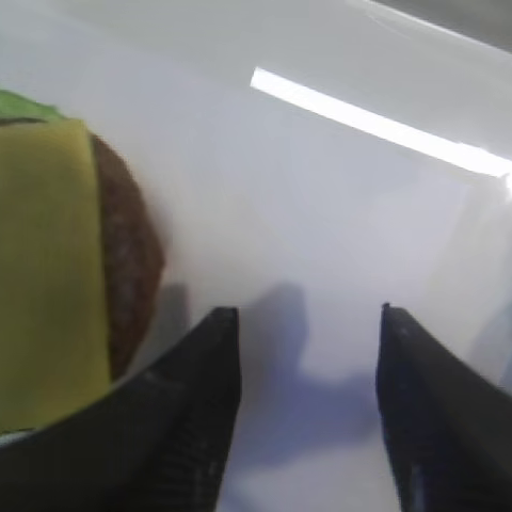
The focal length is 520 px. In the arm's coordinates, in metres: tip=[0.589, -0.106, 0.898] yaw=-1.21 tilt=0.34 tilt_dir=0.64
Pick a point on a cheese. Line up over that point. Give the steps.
Cheese: at (37, 338)
Going straight down, the gripper lands at: (327, 324)
Error right in the image ≈ -0.073 m
Error up in the image ≈ 0.006 m (as if seen from straight overhead; perspective puts the point's pixel below the landing spot)
Image right, in the arm's axes = (cos(yaw), sin(yaw)) = (cos(-1.21), sin(-1.21)) = (0.353, -0.936)
Image up, in the arm's axes = (-sin(yaw), cos(yaw)) = (0.936, 0.353)
Move = error right * image right + error up * image up = -0.073 * (0.353, -0.936) + 0.006 * (0.936, 0.353) = (-0.020, 0.070) m
New position = tip + move = (0.589, -0.106) + (-0.020, 0.070) = (0.569, -0.036) m
Length of the move = sqrt((-0.020)^2 + 0.070^2) = 0.073 m
Lined up already (within 0.02 m)? 0.073 >= 0.02, so no
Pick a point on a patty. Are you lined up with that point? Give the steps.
Patty: at (132, 251)
Going straight down, the gripper lands at: (327, 324)
Error right in the image ≈ -0.050 m
Error up in the image ≈ 0.029 m
Image right, in the arm's axes = (cos(yaw), sin(yaw)) = (cos(-1.21), sin(-1.21)) = (0.353, -0.936)
Image up, in the arm's axes = (-sin(yaw), cos(yaw)) = (0.936, 0.353)
Move = error right * image right + error up * image up = -0.050 * (0.353, -0.936) + 0.029 * (0.936, 0.353) = (0.009, 0.057) m
New position = tip + move = (0.589, -0.106) + (0.009, 0.057) = (0.598, -0.049) m
Length of the move = sqrt(0.009^2 + 0.057^2) = 0.058 m
Lined up (within 0.02 m)? 0.058 >= 0.02, so no
